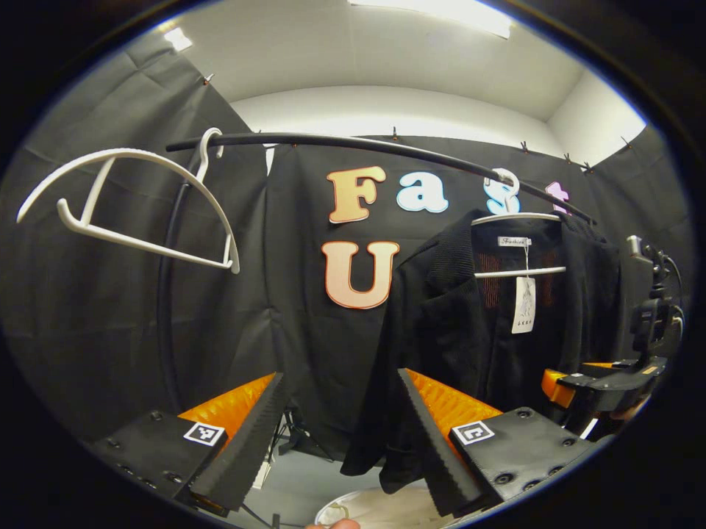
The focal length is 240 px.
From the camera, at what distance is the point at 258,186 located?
106.5 cm

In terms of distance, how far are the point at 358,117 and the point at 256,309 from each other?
1.50m

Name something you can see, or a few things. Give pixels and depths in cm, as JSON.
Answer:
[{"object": "rail", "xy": [342, 143], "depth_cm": 28.0}]

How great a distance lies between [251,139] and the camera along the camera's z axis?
24.9cm

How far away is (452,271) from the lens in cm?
31.8

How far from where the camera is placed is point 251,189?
3.299ft

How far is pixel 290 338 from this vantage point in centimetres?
104.2

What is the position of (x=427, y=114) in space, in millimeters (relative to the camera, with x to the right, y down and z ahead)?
(544, -1203, 1276)

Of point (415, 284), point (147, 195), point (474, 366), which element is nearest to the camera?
point (474, 366)

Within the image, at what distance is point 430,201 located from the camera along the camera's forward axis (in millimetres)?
1009

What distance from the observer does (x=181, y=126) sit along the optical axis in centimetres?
47.6

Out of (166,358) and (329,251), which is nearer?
(166,358)

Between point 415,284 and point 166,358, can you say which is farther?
point 415,284

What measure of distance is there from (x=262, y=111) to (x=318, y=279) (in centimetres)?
176.2

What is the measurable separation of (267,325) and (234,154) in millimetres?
910

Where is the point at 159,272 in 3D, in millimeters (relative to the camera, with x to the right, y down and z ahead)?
(-203, 8, 187)

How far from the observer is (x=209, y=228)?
734 mm

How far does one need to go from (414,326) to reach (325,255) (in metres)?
0.80
